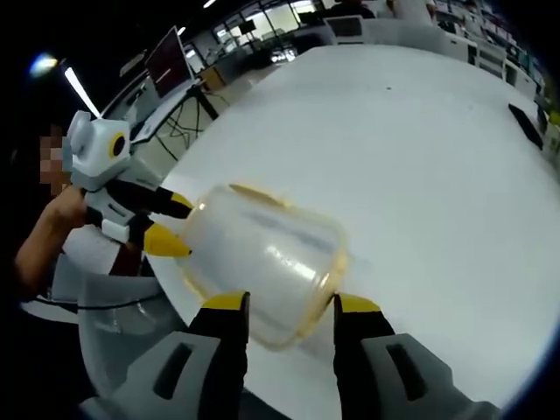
<question>Tell me the distance from the viewpoint to the spot at column 180, row 189.</question>
<answer>38.5 centimetres.</answer>
<question>Taking the spot at column 399, row 136 as the reference, how far behind it is the spot at column 222, row 93 in depth?</question>
<answer>304.9 centimetres.</answer>
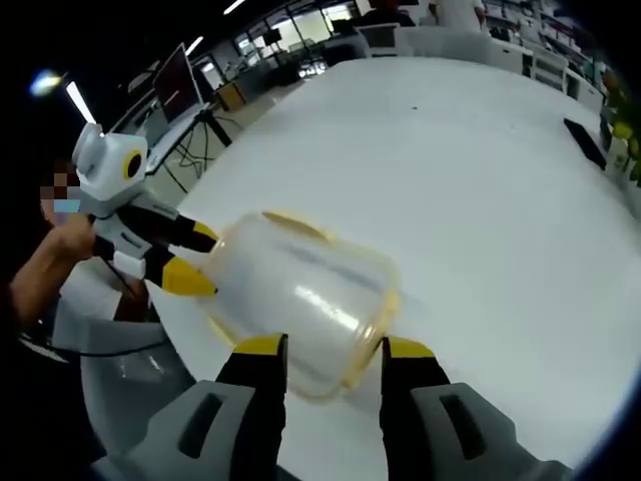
<question>Tell me the distance from the viewpoint to the spot at column 488, row 303.</question>
<answer>14.9 centimetres.</answer>
<question>Taking the spot at column 480, row 299 as the reference, how far behind it is the spot at column 412, row 164 in depth?</question>
<answer>10.5 centimetres.</answer>
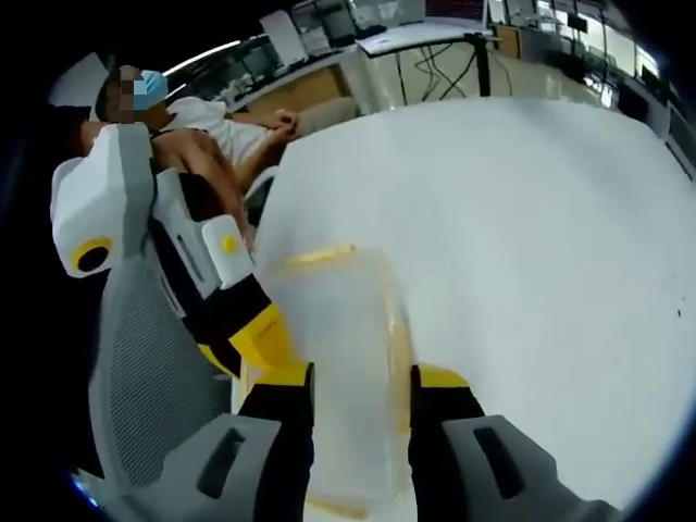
<question>Tell me the distance from the viewpoint to the spot at column 344, row 163.</question>
<answer>33.0 centimetres.</answer>
<question>Taking the spot at column 499, row 166 as the reference, how far behind it is the spot at column 302, row 103 in depth?</question>
<answer>117.8 centimetres.</answer>
